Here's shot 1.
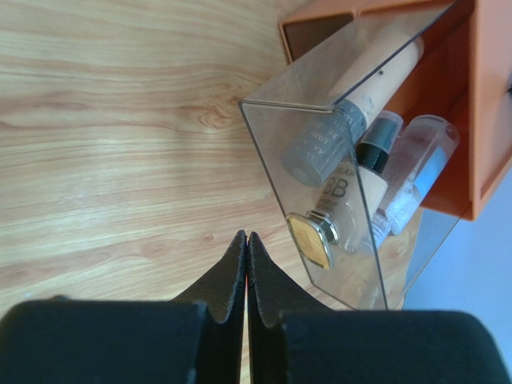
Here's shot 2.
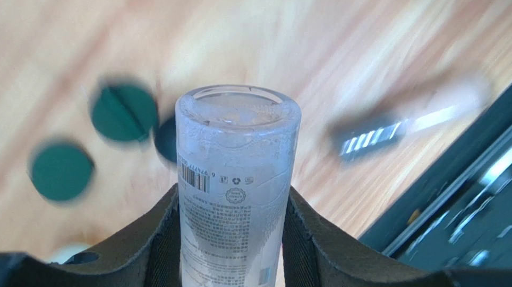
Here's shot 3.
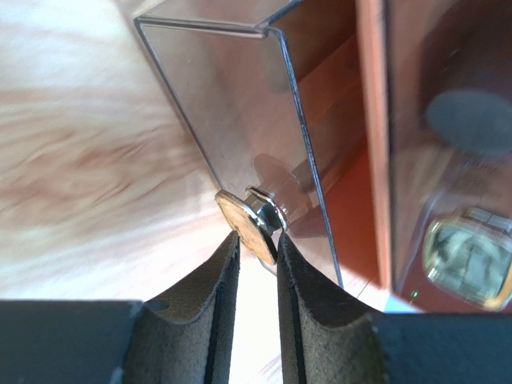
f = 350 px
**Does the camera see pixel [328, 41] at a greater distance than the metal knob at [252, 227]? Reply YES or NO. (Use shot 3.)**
YES

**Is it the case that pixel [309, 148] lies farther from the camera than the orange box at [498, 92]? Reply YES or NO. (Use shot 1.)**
NO

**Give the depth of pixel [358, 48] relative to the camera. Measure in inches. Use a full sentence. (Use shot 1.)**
Pixel [358, 48] is at a depth of 7.5 in.

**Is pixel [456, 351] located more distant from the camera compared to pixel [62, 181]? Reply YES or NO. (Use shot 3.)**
NO

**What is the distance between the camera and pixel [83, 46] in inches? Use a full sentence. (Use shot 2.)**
Pixel [83, 46] has a depth from the camera of 10.2 in.

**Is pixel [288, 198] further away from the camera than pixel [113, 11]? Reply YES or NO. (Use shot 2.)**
NO

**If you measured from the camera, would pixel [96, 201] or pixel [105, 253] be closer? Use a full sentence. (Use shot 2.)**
Pixel [96, 201] and pixel [105, 253] differ in depth, and the closer of them is pixel [105, 253].

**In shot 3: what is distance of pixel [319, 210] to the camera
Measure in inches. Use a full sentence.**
Along the camera's viewing axis, pixel [319, 210] is 5.2 in out.

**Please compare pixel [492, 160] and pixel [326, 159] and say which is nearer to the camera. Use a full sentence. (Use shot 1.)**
When pixel [492, 160] and pixel [326, 159] are compared by distance to the camera, the closer is pixel [326, 159].

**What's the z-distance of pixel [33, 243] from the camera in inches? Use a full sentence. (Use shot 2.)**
The image puts pixel [33, 243] at a depth of 11.2 in.

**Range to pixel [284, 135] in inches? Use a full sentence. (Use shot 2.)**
Looking through the camera, pixel [284, 135] is about 3.8 in away.

